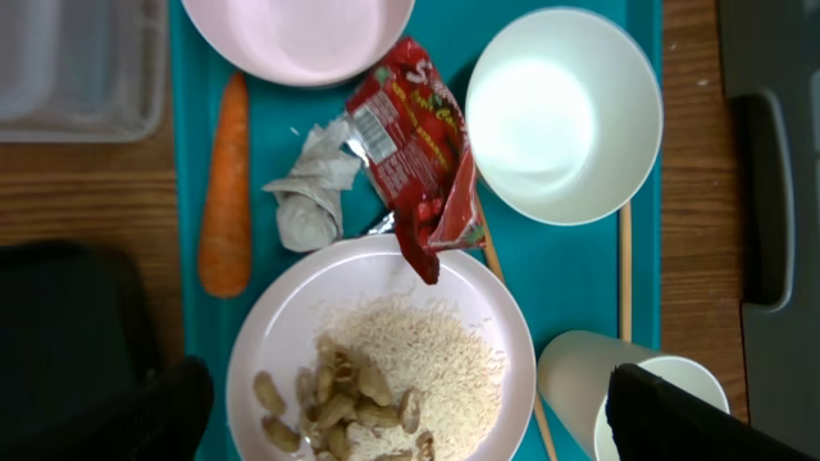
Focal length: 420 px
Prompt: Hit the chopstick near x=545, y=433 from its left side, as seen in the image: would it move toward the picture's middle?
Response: no

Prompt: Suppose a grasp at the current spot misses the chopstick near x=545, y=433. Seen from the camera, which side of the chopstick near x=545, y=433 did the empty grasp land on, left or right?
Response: left

